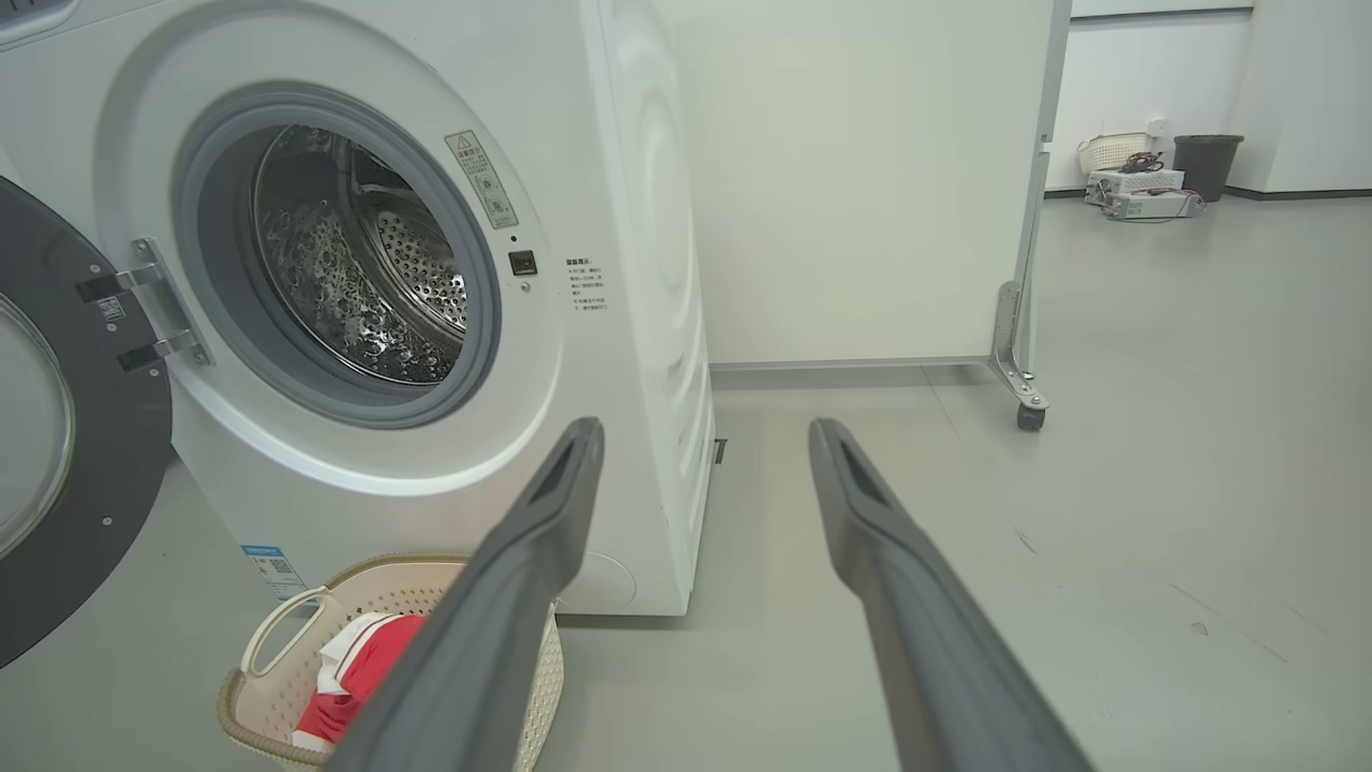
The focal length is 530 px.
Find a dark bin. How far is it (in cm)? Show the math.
Location: (1205, 166)
Edge pixels: (1172, 165), (1229, 169)
Apparent size = √((1229 − 1172)² + (169 − 165)²) = 57 px
Actual size ≈ 28.4 cm
Depth = focal length × actual size / apparent size = 530 × 28.4 / 57 = 264.1 cm
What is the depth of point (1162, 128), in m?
2.90
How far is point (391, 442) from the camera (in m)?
0.61
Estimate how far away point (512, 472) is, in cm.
57.7
